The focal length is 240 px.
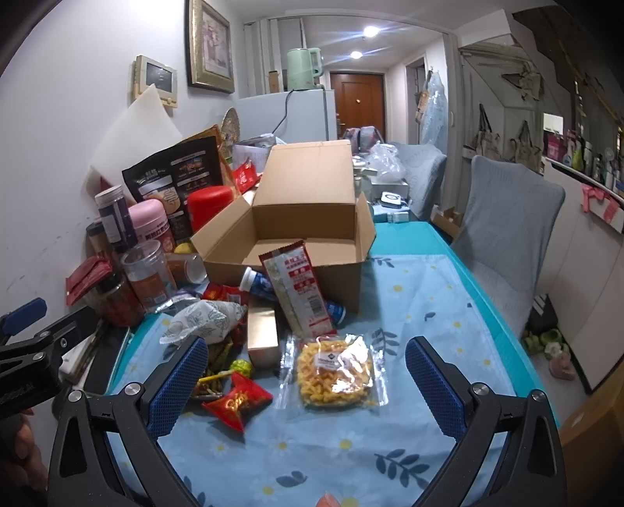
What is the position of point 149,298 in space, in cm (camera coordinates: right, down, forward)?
(-27.6, 5.7, 35.5)

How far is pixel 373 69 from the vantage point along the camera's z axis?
274.8cm

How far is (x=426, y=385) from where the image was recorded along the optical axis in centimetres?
8.2

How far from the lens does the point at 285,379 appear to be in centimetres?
26.3

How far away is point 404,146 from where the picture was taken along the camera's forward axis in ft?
2.972

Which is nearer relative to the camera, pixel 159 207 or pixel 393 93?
pixel 159 207

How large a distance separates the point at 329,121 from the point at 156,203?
3.141 ft

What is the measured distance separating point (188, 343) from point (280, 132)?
1.210m

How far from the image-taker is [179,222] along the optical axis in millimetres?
510

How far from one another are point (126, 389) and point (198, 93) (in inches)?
44.19

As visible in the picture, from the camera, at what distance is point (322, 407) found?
9.03 inches

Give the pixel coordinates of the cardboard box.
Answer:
(296,234)

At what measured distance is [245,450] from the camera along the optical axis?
18.7cm

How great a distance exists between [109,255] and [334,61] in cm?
371.0

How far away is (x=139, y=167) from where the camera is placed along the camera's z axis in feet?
1.364

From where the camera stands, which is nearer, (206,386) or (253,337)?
(206,386)

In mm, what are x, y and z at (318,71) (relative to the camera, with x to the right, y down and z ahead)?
(58, -976, 917)

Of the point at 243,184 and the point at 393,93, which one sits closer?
the point at 243,184
